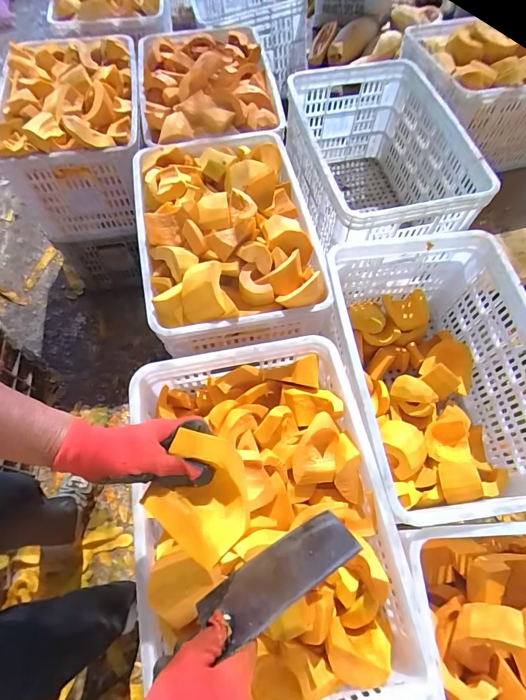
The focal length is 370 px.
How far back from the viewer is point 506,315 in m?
0.720

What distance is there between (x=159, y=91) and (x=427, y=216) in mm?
766

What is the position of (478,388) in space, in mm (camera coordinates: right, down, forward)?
(466, 83, 812)

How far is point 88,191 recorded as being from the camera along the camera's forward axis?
3.254ft

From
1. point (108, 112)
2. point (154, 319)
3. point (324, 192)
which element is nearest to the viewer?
point (154, 319)

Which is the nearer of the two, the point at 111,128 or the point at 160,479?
the point at 160,479

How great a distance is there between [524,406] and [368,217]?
46.0 centimetres

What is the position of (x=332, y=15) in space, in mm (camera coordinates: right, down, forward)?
(257, -1239, 1387)

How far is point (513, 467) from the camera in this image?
28.90 inches

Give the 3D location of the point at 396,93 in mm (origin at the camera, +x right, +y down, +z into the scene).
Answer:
(359, -689, 1007)

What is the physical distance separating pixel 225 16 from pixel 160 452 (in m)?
2.094

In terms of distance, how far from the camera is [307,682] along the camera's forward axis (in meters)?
0.474

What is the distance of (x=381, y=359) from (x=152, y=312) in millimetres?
510

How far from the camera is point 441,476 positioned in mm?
739

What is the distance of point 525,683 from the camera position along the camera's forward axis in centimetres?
52.7

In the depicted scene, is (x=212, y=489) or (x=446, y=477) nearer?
(x=212, y=489)

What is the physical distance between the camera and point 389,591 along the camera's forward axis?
532 millimetres

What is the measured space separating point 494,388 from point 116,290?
3.841 ft

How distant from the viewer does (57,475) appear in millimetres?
1065

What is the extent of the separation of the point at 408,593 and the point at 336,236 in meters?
0.670

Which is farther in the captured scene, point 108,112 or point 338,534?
point 108,112

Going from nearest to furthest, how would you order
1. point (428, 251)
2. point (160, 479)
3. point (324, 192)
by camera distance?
point (160, 479) → point (428, 251) → point (324, 192)

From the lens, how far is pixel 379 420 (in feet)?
2.602
